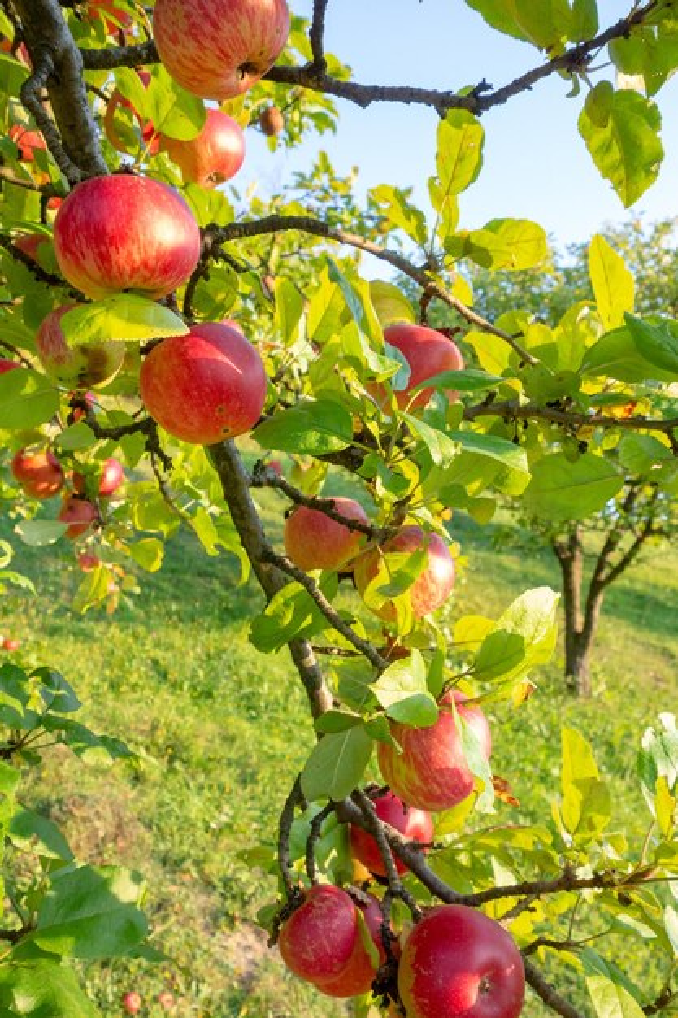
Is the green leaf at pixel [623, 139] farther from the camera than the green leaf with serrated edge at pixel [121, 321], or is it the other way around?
The green leaf is further away.
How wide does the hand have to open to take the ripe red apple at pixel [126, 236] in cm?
Roughly 7.8 centimetres.
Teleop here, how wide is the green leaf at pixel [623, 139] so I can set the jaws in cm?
Around 4.3 centimetres across.
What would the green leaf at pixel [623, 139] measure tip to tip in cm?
It comes to about 6.8 centimetres.
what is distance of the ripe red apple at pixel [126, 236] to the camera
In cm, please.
Approximately 63.7 centimetres.
